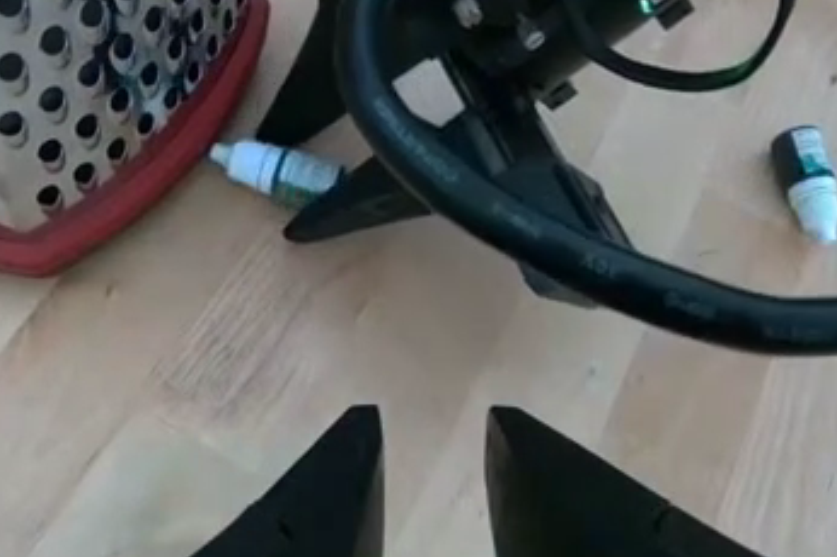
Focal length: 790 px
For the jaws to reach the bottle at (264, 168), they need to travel 4.5cm left, 0.3cm up and 18.3cm forward.
